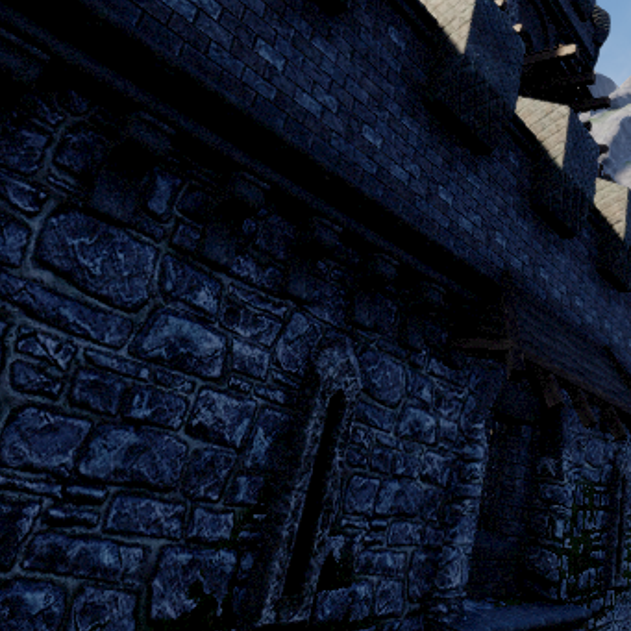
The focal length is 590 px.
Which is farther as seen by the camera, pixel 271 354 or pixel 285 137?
pixel 271 354

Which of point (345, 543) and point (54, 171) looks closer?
point (54, 171)

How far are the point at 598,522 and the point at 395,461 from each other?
7010mm

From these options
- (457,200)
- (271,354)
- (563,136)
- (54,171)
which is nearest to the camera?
(54,171)

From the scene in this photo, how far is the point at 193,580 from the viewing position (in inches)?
224

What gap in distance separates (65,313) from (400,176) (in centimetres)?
374

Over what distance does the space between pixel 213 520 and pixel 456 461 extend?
383 centimetres

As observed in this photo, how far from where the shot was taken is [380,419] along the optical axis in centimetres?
725

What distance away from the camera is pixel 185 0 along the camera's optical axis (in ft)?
15.8

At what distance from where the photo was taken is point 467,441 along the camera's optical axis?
28.0ft

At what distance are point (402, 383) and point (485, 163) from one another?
130 inches

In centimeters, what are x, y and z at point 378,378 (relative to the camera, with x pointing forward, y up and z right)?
(720, -72, 78)

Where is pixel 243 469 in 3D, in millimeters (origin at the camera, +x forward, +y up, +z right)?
(5966, -1381, -615)

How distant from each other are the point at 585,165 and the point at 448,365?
14.4 feet

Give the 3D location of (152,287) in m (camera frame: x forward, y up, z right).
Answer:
(5.24, 0.26, -1.31)

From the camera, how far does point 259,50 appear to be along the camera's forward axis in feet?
17.5

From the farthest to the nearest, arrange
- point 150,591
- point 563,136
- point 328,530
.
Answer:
1. point 563,136
2. point 328,530
3. point 150,591

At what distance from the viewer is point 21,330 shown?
4.63 meters

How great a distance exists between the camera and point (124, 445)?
5.19 metres

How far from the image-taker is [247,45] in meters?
5.22

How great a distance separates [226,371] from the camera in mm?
5777

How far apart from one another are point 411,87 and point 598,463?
9.09m

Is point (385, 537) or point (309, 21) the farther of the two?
point (385, 537)
